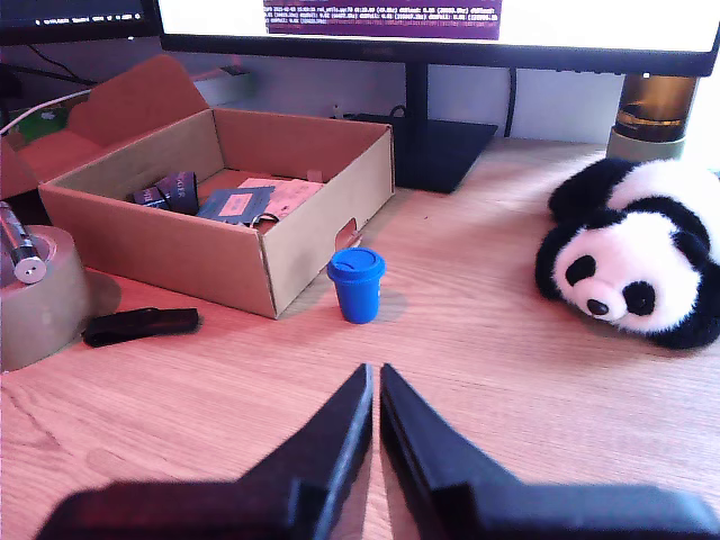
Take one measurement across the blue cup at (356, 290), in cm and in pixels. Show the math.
True size ~ 4.9 cm
Edge pixels: (356, 248), (356, 323)
Size in the image = 323 - 248 = 75 px
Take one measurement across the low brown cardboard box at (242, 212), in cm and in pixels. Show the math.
True size ~ 24.6 cm
Edge pixels: (39, 192), (364, 224)
Size in the image = sqrt((364 - 39)**2 + (224 - 192)**2) = 327 px
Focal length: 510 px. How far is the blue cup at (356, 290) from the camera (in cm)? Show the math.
Depth = focal length * true size / size in the image = 510 * 4.9 / 75 = 33.3 cm
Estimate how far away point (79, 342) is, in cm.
33.7
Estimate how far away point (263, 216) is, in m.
0.456
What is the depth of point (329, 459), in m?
0.084
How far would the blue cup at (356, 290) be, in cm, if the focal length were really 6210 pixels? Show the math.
Depth = focal length * true size / size in the image = 6210 * 4.9 / 75 = 405.7 cm
